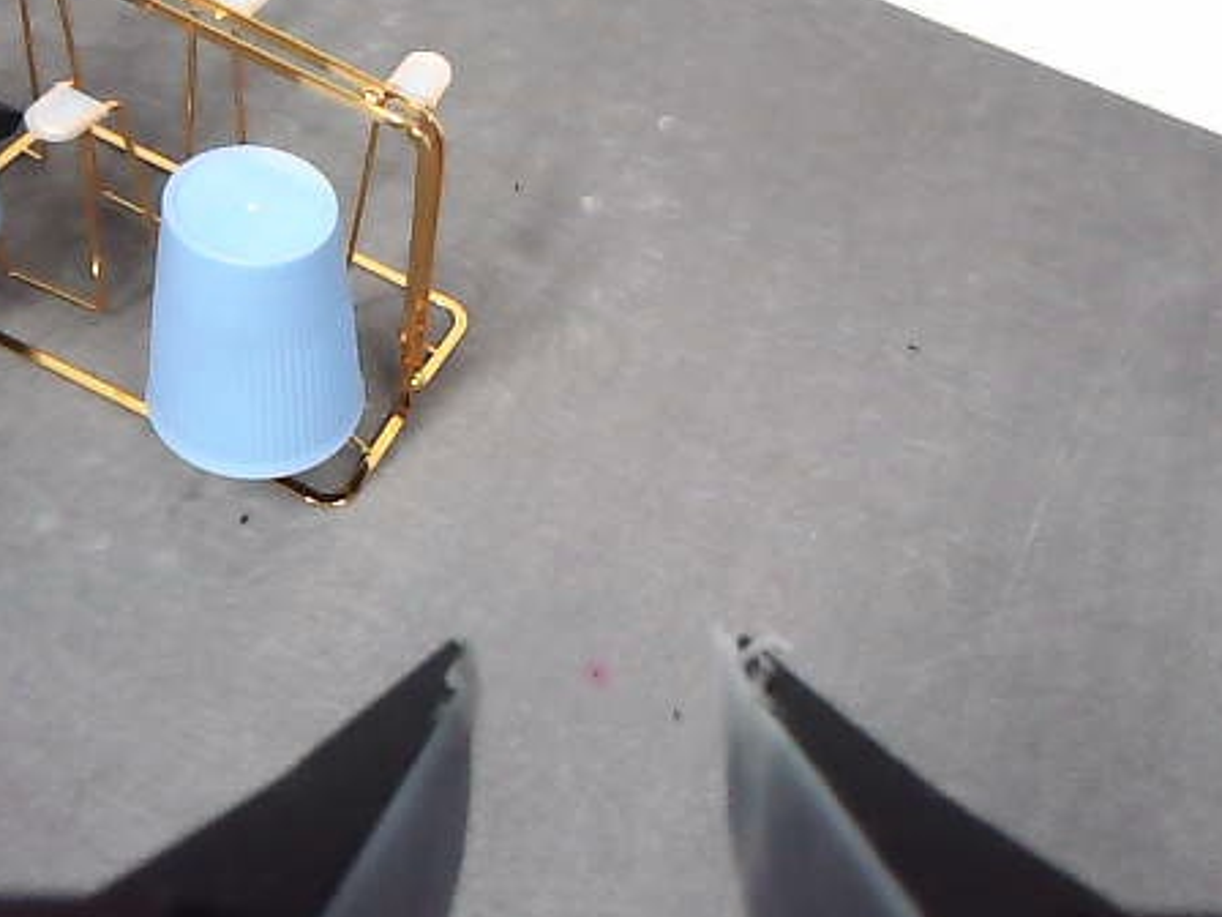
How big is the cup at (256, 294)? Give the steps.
Physical span: about 12.3 cm
Endpoints: (256, 146), (256, 476)
Span in pixels = 476 - 146 = 330 px
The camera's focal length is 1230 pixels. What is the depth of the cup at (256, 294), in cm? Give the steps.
Depth = focal length * physical span / span in pixels = 1230 * 12.3 / 330 = 45.8 cm
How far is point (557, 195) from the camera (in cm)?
64.8
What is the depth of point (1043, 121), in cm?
77.7
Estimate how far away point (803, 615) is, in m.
0.54
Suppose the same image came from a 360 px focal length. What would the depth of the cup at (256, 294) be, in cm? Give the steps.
Depth = focal length * physical span / span in pixels = 360 * 12.3 / 330 = 13.4 cm
